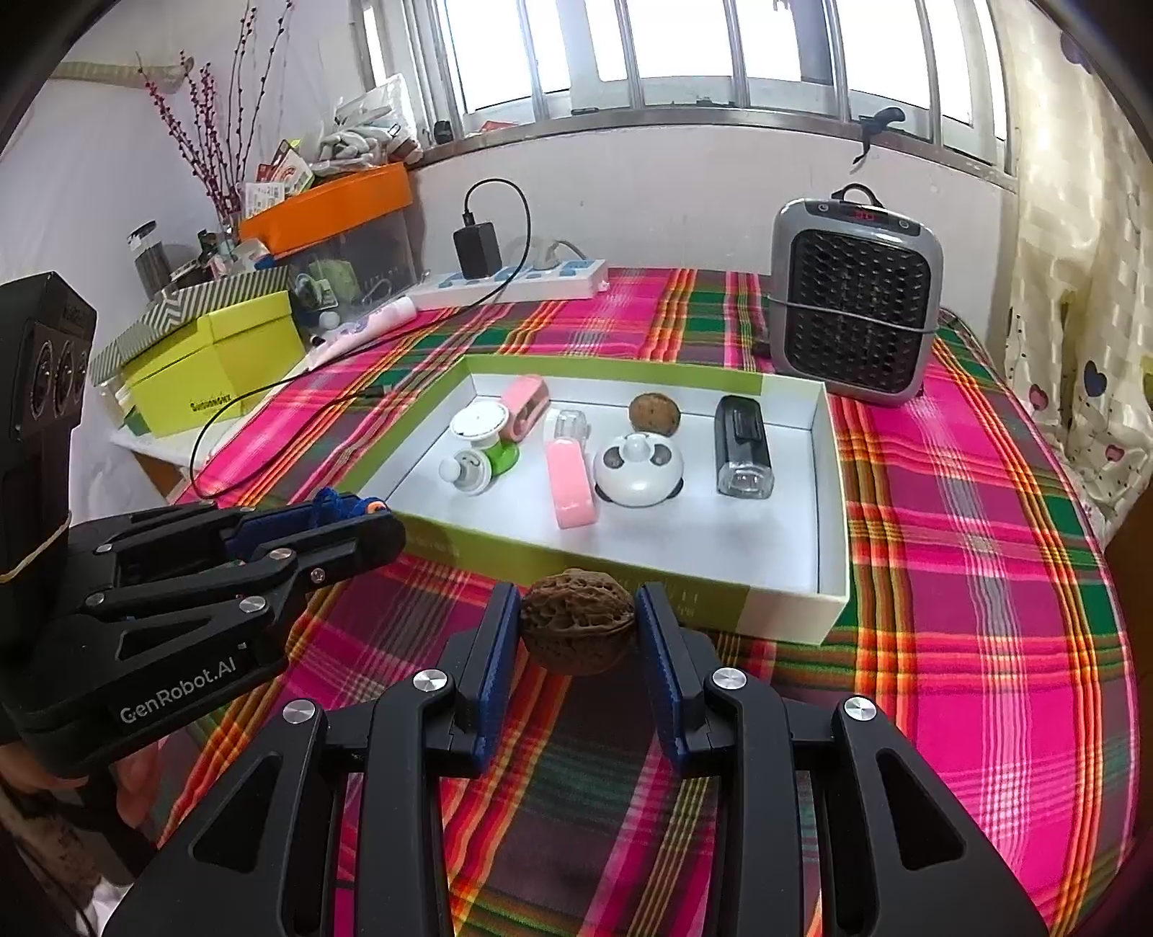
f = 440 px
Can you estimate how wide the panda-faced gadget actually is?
About 5 cm
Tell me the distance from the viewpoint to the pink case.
About 21 cm
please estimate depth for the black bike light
About 21 cm
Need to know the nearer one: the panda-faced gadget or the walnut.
The walnut
